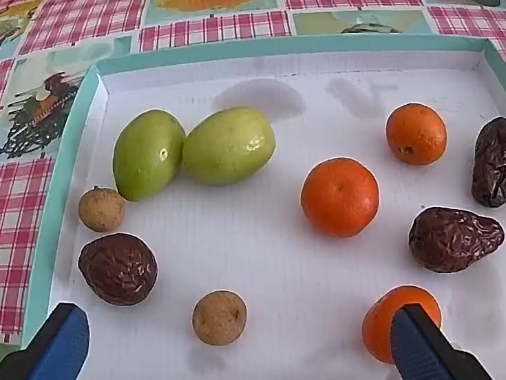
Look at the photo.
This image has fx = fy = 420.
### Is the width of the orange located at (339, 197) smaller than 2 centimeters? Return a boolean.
false

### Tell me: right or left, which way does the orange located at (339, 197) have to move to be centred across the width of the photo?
left

